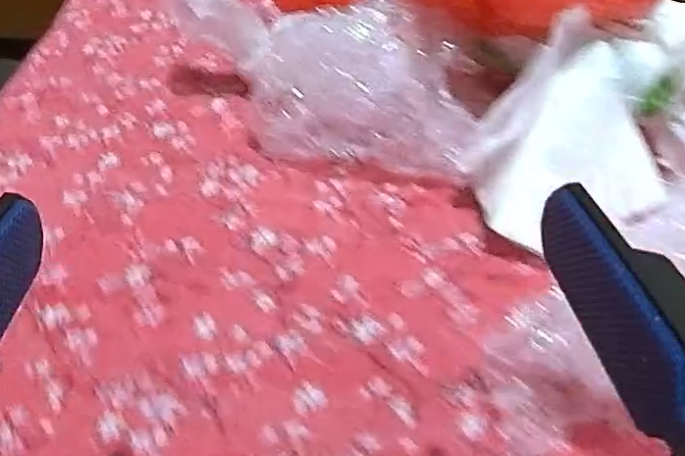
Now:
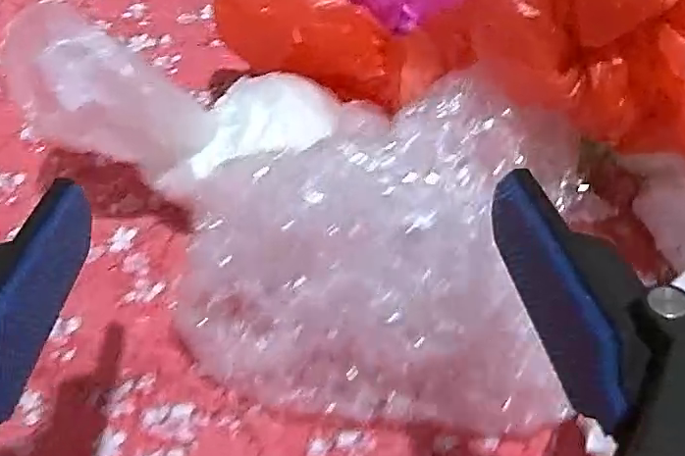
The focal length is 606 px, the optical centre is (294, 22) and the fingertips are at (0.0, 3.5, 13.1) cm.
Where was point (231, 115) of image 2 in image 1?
[276, 31]
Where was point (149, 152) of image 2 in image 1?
[234, 44]
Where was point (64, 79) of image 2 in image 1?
[197, 5]
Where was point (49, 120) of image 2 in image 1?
[190, 25]
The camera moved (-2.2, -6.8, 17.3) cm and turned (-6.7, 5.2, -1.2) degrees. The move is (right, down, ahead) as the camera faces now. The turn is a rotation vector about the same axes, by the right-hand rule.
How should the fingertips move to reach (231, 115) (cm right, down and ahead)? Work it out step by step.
Same point in image 1: (276, 31)
Lens distortion: small
With the camera's turn undone = (276, 31) rotated by (6.7, -5.2, 1.2) degrees = (221, -41)
Shift in y = -41 - 115 = -156 px
Pixels from centre = -41 - 22 = -63 px
Depth = (focal length * move down - pixels from centre * move ahead) / shift = (606 * (-6.8) - (-63) * 17.3) / (-156) = (-4120.8 - (-1089.9)) / (-156) = -3030.9 / (-156) = 19.4 cm
Right of the camera = (x - centre x) * depth / focal length = (231 - 294) * 19.4 / 606 = -2.0 cm
Down from the camera = (y - centre y) * depth / focal length = (115 - 22) * 19.4 / 606 = 3.0 cm
From the fingertips = (right, down, depth) - fingertips = (-2.0, 3.0, 19.4) - (0.0, 3.5, 13.1) = (-2.0, -0.5, 6.3) cm
Is that point where the fingertips would close? no
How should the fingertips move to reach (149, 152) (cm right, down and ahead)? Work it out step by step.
Same point in image 1: (234, 44)
Lens distortion: small
With the camera's turn undone = (234, 44) rotated by (6.7, -5.2, 1.2) degrees = (178, -29)
Shift in y = -29 - 152 = -181 px
Pixels from centre = -29 - 22 = -51 px
Depth = (focal length * move down - pixels from centre * move ahead) / shift = (606 * (-6.8) - (-51) * 17.3) / (-181) = (-4120.8 - (-882.3)) / (-181) = -3238.5 / (-181) = 17.9 cm
Right of the camera ~ -4.4 cm
Down from the camera ~ 4.0 cm
From the fingertips = (right, down, depth) - fingertips = (-4.4, 4.0, 17.9) - (0.0, 3.5, 13.1) = (-4.4, 0.5, 4.8) cm
Is that point where the fingertips would close? no
